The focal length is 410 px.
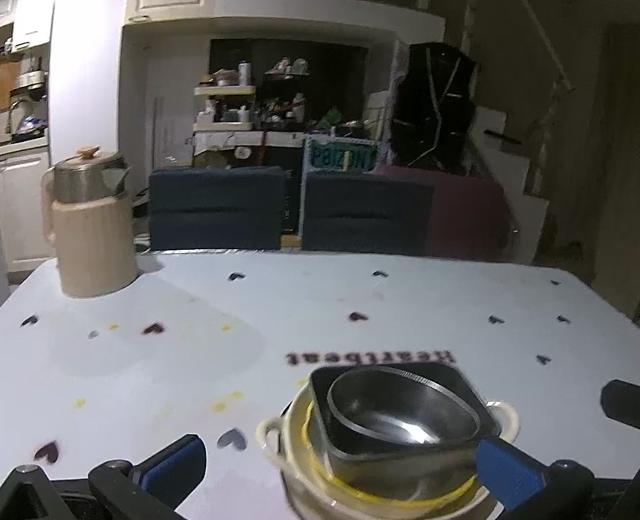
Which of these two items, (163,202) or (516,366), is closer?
(516,366)

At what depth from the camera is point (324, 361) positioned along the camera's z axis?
493 mm

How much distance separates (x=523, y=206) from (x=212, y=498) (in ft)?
8.575

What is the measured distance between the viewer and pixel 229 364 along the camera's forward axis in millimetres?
469

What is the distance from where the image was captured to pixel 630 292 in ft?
7.691

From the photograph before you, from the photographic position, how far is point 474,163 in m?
2.275

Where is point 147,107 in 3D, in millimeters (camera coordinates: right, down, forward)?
(-1061, -994, 2312)

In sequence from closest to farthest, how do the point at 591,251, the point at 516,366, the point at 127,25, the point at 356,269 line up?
the point at 516,366, the point at 356,269, the point at 127,25, the point at 591,251

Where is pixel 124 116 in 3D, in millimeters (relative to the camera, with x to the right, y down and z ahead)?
(-1056, -828, 2000)

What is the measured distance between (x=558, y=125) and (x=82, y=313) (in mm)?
2826

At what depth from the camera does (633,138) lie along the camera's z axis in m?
2.282

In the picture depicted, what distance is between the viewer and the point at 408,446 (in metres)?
0.250

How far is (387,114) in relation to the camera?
212.6 cm

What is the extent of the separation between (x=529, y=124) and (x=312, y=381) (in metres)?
2.501

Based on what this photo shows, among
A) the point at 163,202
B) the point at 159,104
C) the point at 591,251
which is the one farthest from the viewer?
the point at 591,251

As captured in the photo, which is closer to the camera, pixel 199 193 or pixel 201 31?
pixel 199 193

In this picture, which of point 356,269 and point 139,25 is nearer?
point 356,269

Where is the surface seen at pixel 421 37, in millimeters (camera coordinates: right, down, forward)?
(513, -1224, 1955)

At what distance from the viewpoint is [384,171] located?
7.028 ft

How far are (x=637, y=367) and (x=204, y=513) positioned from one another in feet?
2.244

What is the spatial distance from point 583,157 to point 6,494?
3304 mm

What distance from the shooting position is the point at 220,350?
1.627 feet

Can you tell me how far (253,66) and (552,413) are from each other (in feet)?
7.425
